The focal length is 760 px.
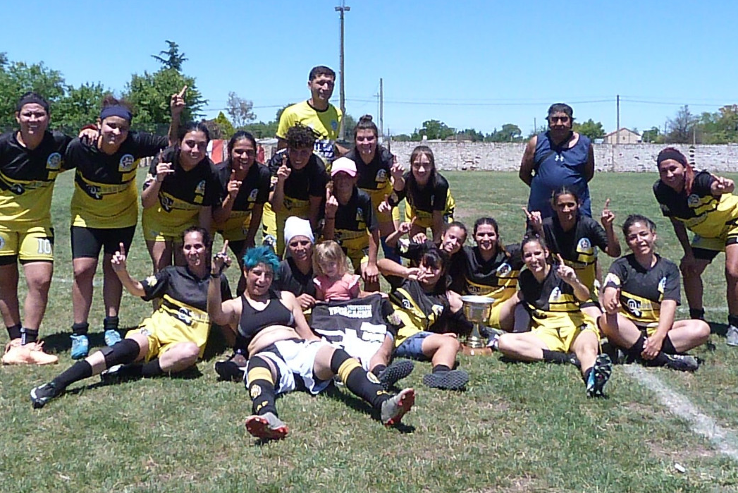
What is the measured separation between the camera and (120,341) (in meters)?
4.82

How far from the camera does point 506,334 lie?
545cm

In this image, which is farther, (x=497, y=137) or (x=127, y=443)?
(x=497, y=137)

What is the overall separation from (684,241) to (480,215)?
26.1 feet

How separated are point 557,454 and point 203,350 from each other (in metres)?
2.54

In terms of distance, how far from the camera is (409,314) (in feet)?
18.4

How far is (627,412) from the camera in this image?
4.38 meters

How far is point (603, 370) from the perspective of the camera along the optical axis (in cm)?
452

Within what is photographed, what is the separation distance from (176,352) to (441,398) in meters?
1.73

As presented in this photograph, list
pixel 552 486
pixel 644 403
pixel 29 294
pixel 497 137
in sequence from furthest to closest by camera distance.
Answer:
1. pixel 497 137
2. pixel 29 294
3. pixel 644 403
4. pixel 552 486

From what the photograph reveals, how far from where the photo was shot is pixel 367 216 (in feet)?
20.4

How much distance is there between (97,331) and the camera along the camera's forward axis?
6.21 m

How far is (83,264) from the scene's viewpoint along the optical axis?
5.56 metres

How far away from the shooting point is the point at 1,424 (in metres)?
4.14

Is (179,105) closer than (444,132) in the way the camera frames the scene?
Yes

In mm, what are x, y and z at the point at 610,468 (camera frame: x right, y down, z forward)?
(1139, 1049, 3599)

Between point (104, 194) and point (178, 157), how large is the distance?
1.98ft

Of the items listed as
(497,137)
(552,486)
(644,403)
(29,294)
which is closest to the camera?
(552,486)

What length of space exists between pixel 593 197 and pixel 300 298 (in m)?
15.8

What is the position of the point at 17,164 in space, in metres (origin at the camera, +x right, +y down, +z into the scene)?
(-2.48, -0.58, 5.33)

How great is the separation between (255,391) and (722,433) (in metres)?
2.55

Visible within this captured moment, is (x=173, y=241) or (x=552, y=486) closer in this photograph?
(x=552, y=486)

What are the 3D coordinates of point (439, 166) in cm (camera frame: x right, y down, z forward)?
(414, -468, 4451)
